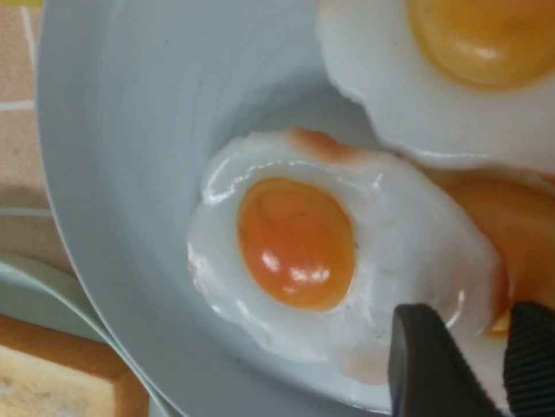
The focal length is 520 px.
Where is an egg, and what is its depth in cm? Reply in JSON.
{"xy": [331, 239], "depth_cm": 12.4}
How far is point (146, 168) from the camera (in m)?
0.160
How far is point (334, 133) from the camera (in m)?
0.132
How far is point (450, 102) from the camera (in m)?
0.112
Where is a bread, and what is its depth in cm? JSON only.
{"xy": [2, 366], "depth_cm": 19.6}
